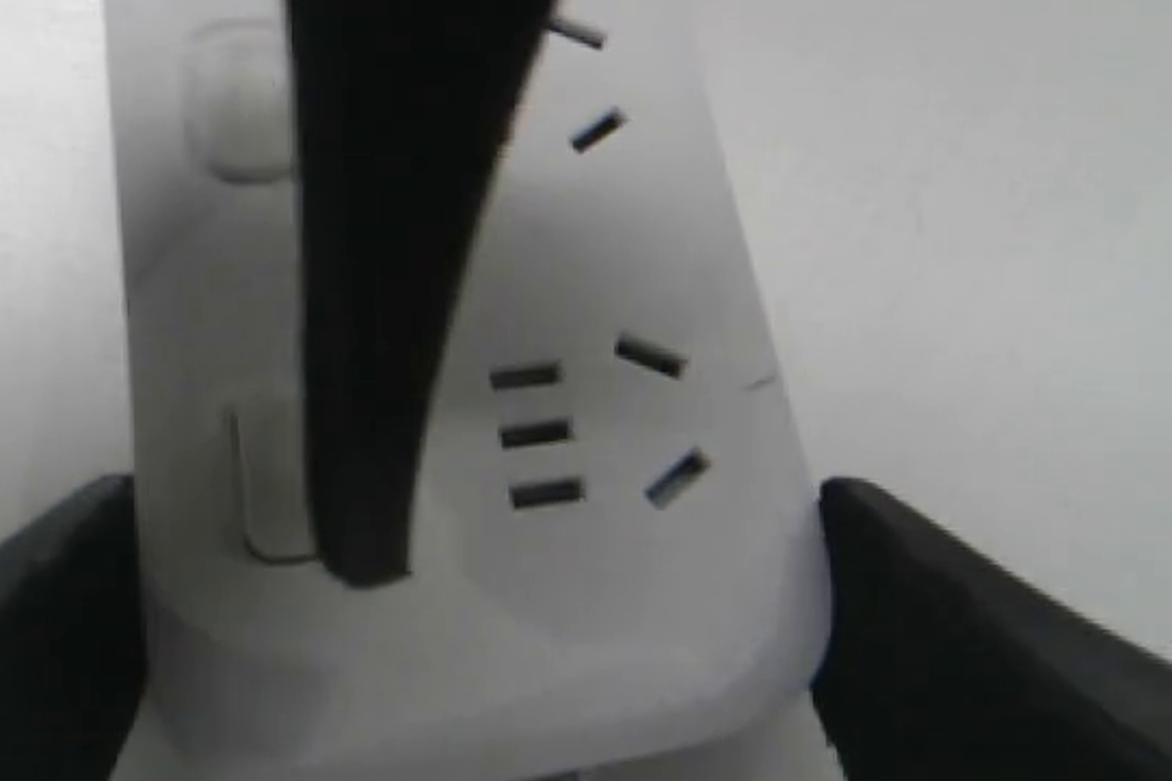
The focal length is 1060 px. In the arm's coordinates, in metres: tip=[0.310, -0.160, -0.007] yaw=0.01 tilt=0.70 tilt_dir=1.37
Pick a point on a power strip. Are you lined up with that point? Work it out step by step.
Power strip: pixel (654, 580)
Going straight down, the gripper lands at: (491, 599)
Error right in the picture ≈ 0.012 m
Error up in the picture ≈ 0.001 m
Picture right, in the arm's axes = (cos(yaw), sin(yaw)) = (cos(0.01), sin(0.01)) = (1.000, 0.010)
Picture up, in the arm's axes = (-sin(yaw), cos(yaw)) = (-0.010, 1.000)
Move = error right × picture right + error up × picture up = 0.012 × (1.000, 0.010) + 0.001 × (-0.010, 1.000) = (0.012, 0.001) m
Goal = tip + move = (0.310, -0.160) + (0.012, 0.001) = (0.322, -0.159) m
Distance to move = √(0.012² + 0.001²) = 0.012 m
Lined up (within 0.02 m)? 0.012 < 0.02, so yes
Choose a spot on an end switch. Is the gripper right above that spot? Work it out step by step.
End switch: pixel (260, 483)
Going straight down, the gripper lands at: (491, 599)
Error right in the picture ≈ -0.026 m
Error up in the picture ≈ 0.009 m
Picture right, in the arm's axes = (cos(yaw), sin(yaw)) = (cos(0.01), sin(0.01)) = (1.000, 0.010)
Picture up, in the arm's axes = (-sin(yaw), cos(yaw)) = (-0.010, 1.000)
Move = error right × picture right + error up × picture up = -0.026 × (1.000, 0.010) + 0.009 × (-0.010, 1.000) = (-0.026, 0.009) m
Goal = tip + move = (0.310, -0.160) + (-0.026, 0.009) = (0.284, -0.151) m
Distance to move = √((-0.026)² + 0.009²) = 0.028 m
Lined up (within 0.02 m)? 0.028 ≥ 0.02, so no
